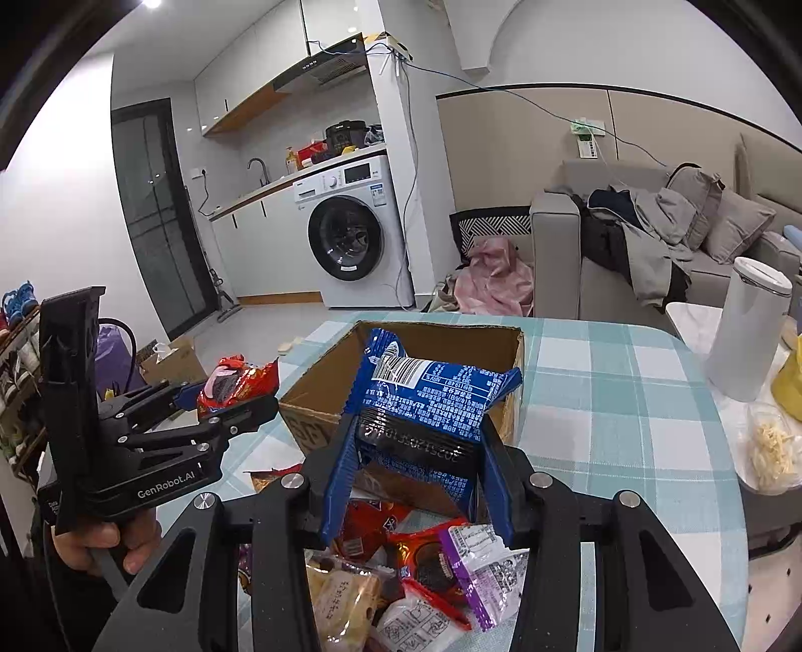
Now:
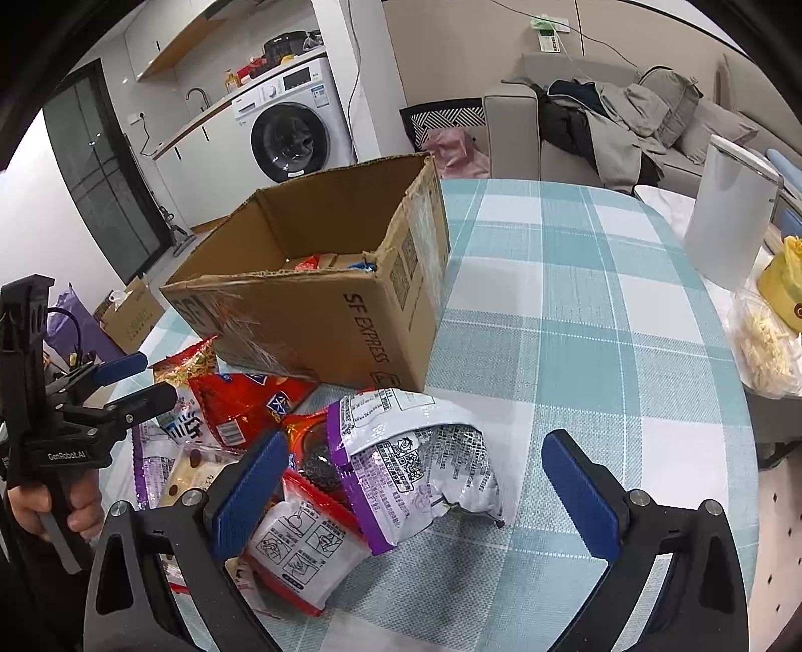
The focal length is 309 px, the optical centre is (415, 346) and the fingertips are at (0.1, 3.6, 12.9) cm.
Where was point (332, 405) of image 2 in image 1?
[437, 530]
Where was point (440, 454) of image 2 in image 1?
[523, 567]
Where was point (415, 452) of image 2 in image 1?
[514, 568]
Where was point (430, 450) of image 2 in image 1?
[521, 566]
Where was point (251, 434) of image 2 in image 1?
[367, 547]
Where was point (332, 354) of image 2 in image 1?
[434, 489]
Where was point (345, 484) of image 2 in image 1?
[462, 589]
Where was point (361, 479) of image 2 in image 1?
[476, 585]
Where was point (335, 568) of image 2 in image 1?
[439, 644]
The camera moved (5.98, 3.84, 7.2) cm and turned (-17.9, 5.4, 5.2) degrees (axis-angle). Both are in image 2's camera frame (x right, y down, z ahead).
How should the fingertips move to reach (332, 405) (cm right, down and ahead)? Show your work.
In image 1: (437, 530)
Lens distortion: too large to triangulate
Estimated depth ~ 18.3 cm
Right of the camera ~ -5.1 cm
Down from the camera ~ 3.6 cm
Offset = (right, down, depth) - fingertips = (-5.1, 3.6, 18.3) - (0.1, 3.6, 12.9) = (-5.2, 0.0, 5.4) cm
Between the fingers? no
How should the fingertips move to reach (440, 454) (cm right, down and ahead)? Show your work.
In image 1: (523, 567)
Lens distortion: too large to triangulate
Estimated depth ~ 13.8 cm
Right of the camera ~ 1.2 cm
Down from the camera ~ 5.0 cm
Offset = (right, down, depth) - fingertips = (1.2, 5.0, 13.8) - (0.1, 3.6, 12.9) = (1.1, 1.4, 0.9) cm
Between the fingers? maybe
